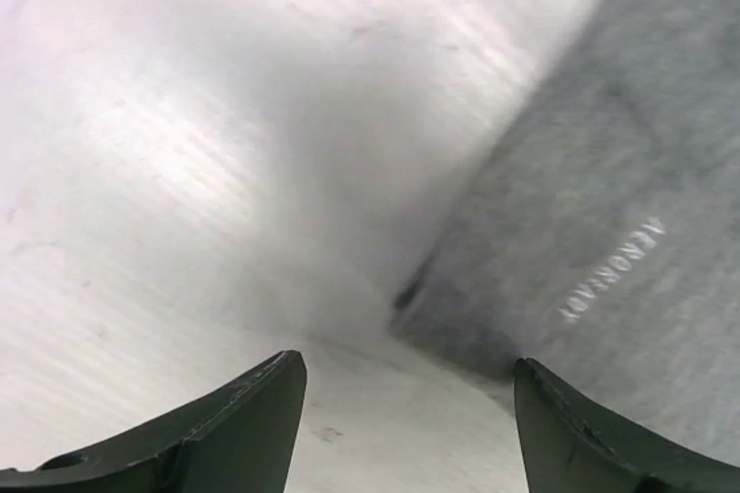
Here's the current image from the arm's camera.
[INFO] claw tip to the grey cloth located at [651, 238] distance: 7.9 cm
